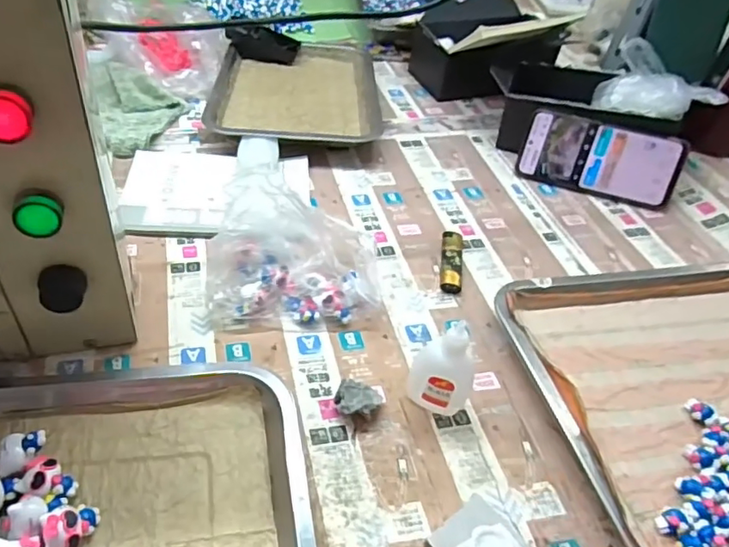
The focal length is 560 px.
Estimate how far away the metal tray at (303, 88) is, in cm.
77.3
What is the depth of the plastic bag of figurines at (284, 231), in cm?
48.6
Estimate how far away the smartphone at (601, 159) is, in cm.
64.7
